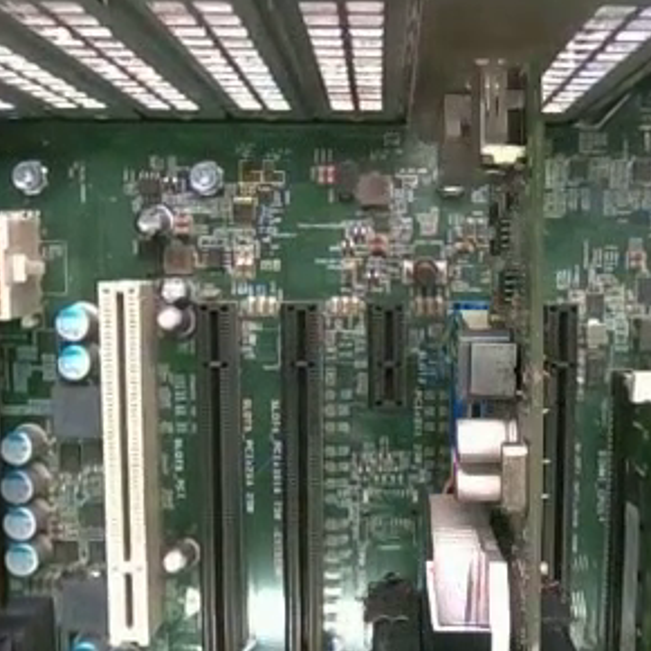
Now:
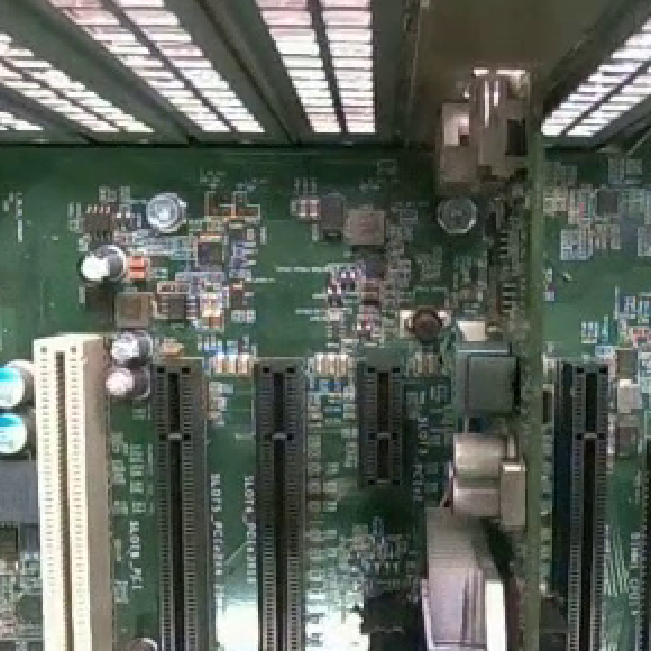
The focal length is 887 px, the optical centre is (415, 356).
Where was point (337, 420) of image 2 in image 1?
[350, 354]
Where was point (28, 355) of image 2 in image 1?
[92, 296]
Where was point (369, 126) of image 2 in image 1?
[377, 104]
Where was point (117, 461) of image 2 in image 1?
[164, 388]
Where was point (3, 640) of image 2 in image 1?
[68, 541]
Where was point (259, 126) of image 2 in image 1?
[286, 105]
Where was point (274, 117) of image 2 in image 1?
[301, 97]
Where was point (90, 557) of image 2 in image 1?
[144, 465]
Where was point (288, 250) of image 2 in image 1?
[308, 209]
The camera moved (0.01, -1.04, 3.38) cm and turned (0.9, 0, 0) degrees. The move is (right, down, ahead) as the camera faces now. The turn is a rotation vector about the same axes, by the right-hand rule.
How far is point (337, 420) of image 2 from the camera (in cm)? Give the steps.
Match in image 1: (350, 354)
Lens distortion: small
With the camera's turn undone = (350, 354) rotated by (-0.9, 0, 0) degrees = (350, 368)
Shift in y = 368 - 420 = -52 px
Pixels from centre = 368 - 356 = 12 px
Depth = (focal length * move down - pixels from centre * move ahead) / shift = (887 * (-1.04) - 12 * 3.38) / (-52) = (-922.48 - 40.56) / (-52) = -963.04 / (-52) = 18.5 cm
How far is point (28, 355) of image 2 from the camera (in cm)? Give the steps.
Match in image 1: (92, 296)
Lens distortion: small
With the camera's turn undone = (92, 296) rotated by (-0.9, 0, 0) degrees = (92, 310)
Shift in x = 92 - 28 = 64 px
Pixels from centre = 92 - 415 = -323 px
Depth = (focal length * move right - pixels from centre * move ahead) / shift = (887 * 0.01 - (-323) * 3.38) / 64 = (8.87 - (-1091.74)) / 64 = 1100.61 / 64 = 17.2 cm
